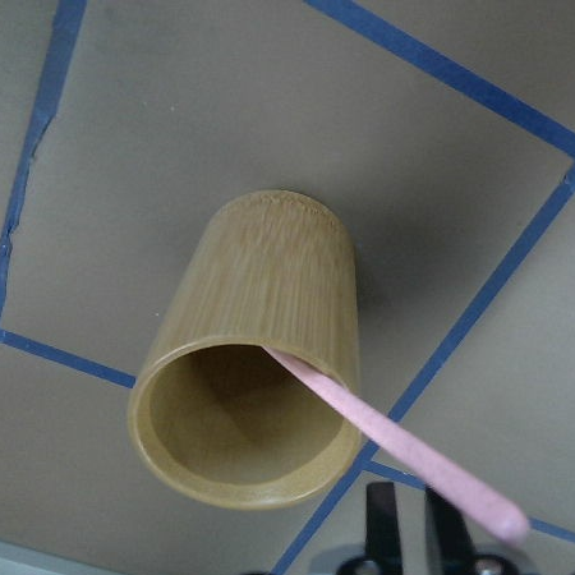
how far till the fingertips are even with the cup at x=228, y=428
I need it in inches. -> 3.7in.
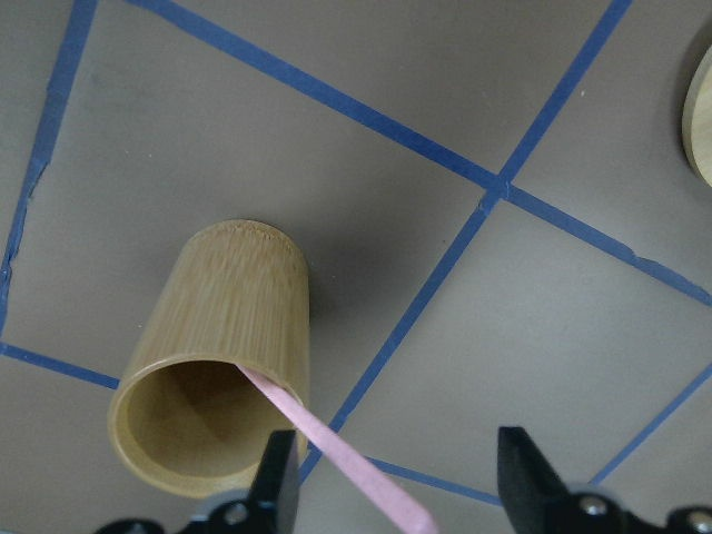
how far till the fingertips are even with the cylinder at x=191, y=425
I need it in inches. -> 3.8in.
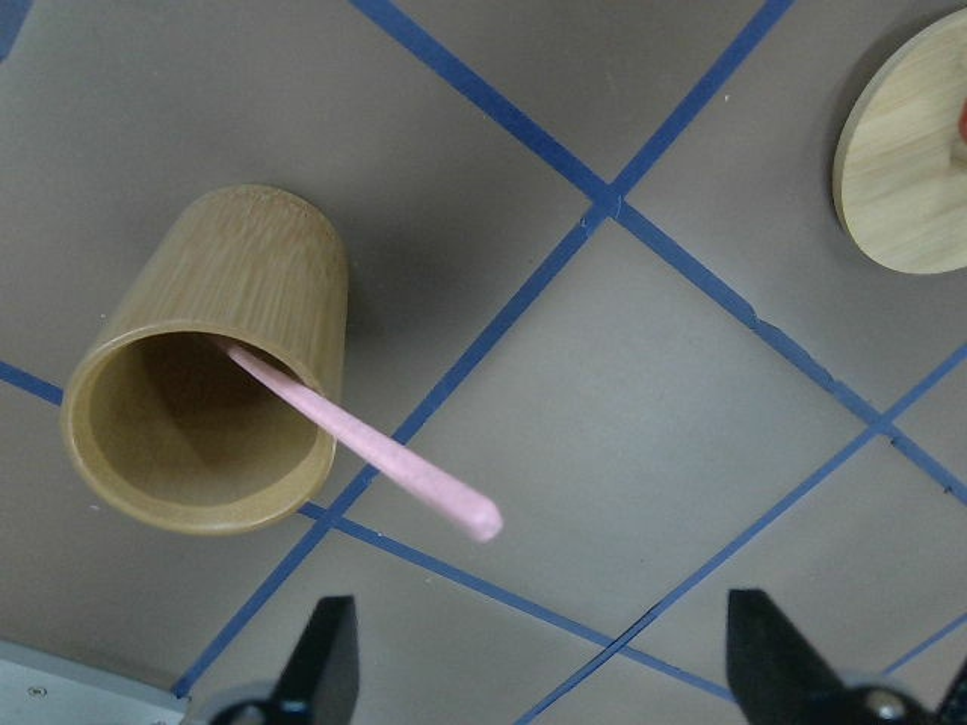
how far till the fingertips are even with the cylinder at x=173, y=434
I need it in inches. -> 4.2in.
